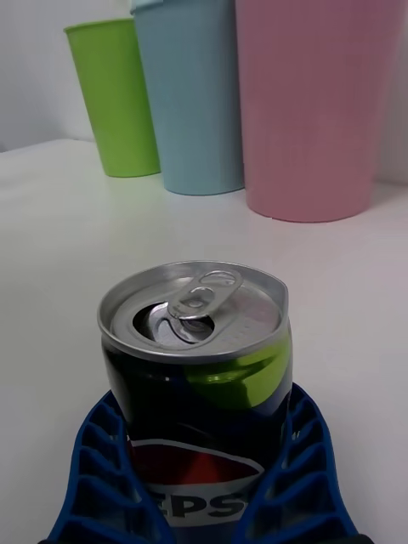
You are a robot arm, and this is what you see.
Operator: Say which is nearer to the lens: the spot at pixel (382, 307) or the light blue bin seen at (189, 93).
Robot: The spot at pixel (382, 307).
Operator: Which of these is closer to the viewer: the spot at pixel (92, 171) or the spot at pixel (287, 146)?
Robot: Should be the spot at pixel (287, 146).
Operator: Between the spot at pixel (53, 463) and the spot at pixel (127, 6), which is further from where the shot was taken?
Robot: I'd go with the spot at pixel (127, 6).
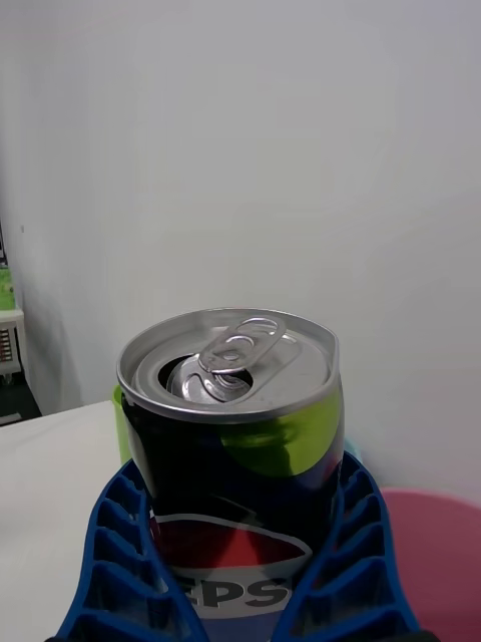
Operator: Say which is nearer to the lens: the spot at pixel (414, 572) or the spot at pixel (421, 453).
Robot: The spot at pixel (414, 572).
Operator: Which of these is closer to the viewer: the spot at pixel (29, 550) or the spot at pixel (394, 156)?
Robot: Should be the spot at pixel (394, 156).
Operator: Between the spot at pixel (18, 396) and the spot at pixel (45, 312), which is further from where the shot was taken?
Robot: I'd go with the spot at pixel (18, 396).
